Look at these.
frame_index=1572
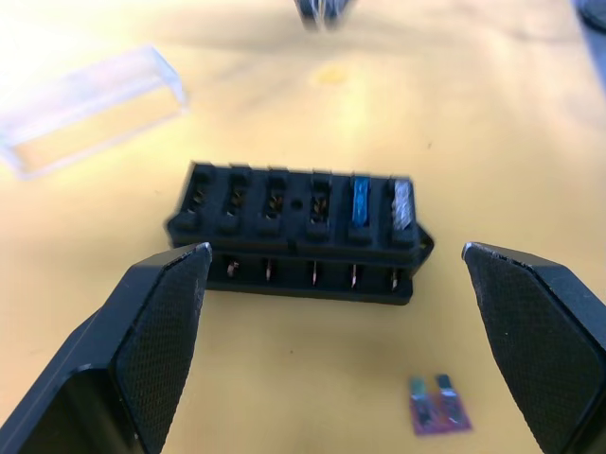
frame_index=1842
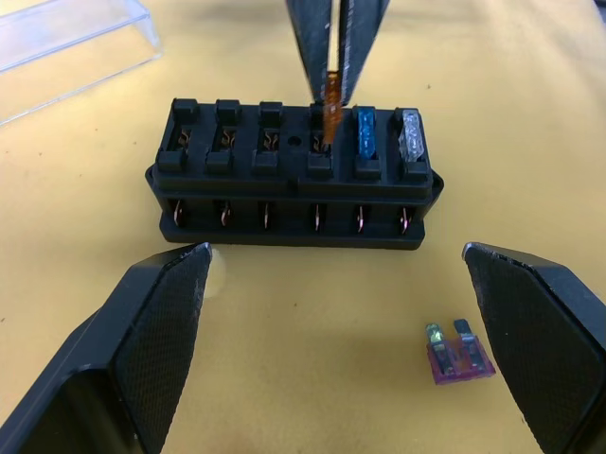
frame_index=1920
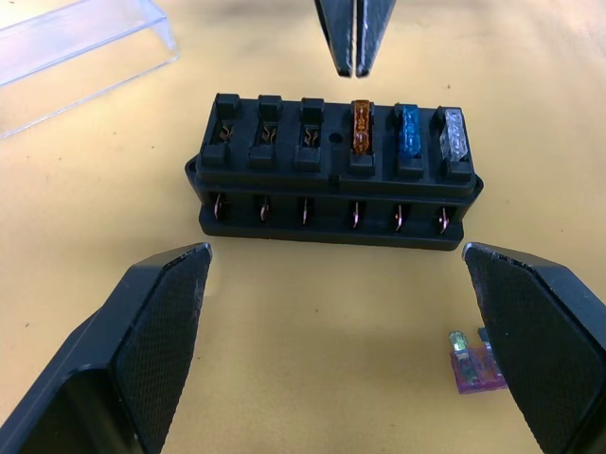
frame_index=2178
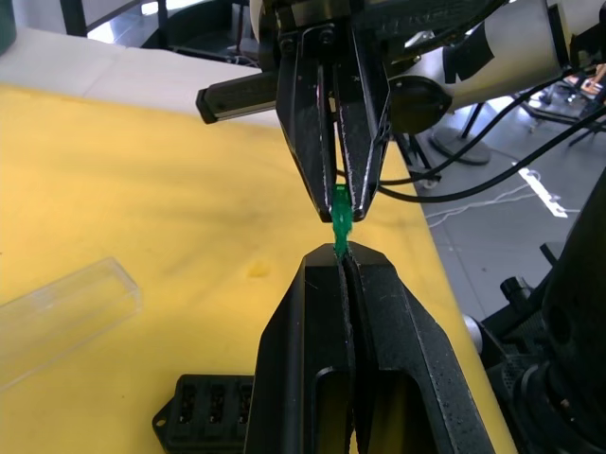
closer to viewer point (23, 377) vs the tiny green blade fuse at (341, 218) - the tiny green blade fuse at (341, 218)
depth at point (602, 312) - 23.7 centimeters
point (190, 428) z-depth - 18.5 centimeters
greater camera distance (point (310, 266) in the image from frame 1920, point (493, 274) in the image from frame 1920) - point (310, 266) in the image from frame 1920
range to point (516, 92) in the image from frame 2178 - 27.9 centimeters
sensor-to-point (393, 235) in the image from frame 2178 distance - 34.9 centimeters
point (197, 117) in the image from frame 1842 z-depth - 13.1 centimeters
